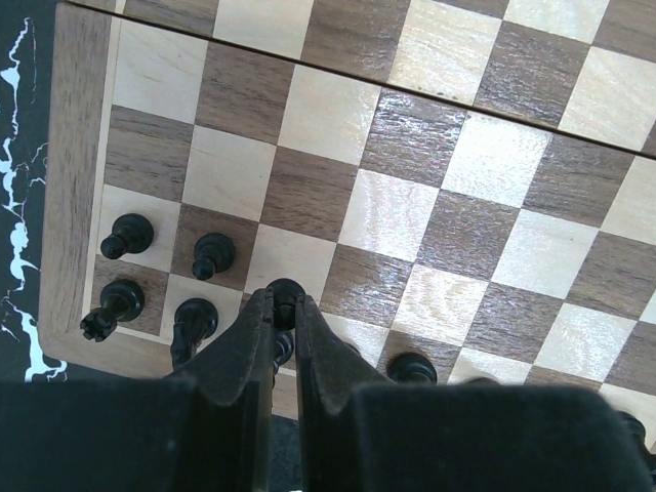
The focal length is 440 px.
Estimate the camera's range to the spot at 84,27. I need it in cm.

14.5 cm

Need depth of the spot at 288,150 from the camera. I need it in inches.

6.3 in

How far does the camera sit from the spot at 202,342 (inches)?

7.1 in

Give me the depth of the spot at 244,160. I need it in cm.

16.0 cm

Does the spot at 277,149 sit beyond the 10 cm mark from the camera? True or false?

true

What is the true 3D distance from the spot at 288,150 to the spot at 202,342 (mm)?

86 mm

